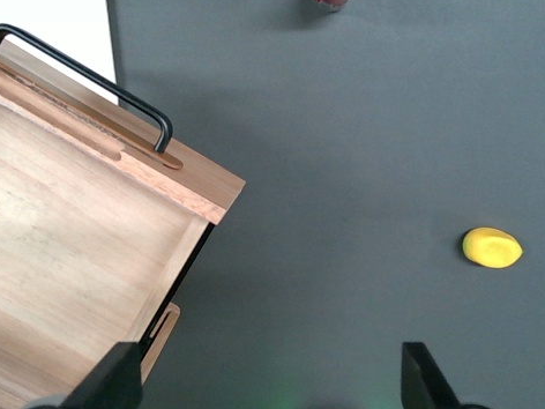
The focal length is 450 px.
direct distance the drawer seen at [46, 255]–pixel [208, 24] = 355 millimetres
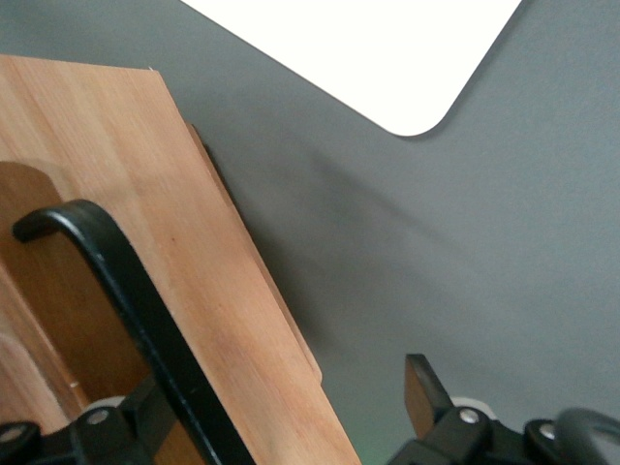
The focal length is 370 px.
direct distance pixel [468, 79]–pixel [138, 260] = 280 millimetres
